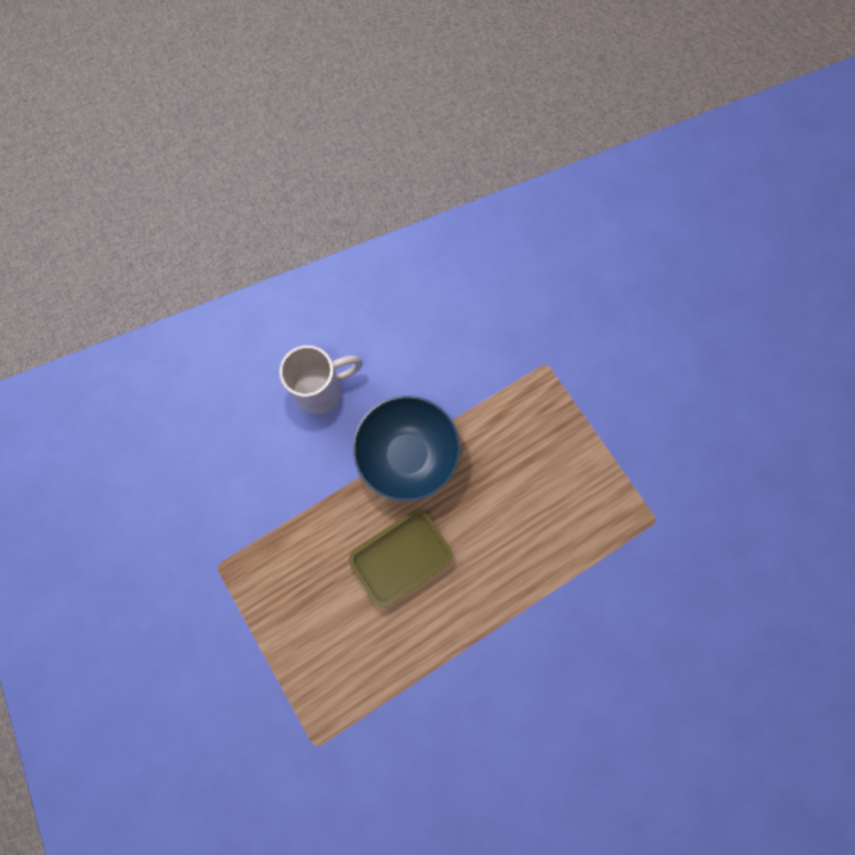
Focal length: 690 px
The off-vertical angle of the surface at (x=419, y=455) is 90°.
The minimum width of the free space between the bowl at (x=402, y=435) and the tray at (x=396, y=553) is 0.7 in.
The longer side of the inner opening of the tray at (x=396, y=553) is 4.1 in.
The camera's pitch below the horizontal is 77°.
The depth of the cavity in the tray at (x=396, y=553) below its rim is 0.4 in.
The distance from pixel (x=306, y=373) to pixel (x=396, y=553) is 10.6 in.
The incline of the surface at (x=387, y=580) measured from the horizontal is 0°.
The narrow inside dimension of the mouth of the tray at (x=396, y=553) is 2.7 in.
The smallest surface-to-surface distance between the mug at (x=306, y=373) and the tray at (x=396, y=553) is 6.9 in.
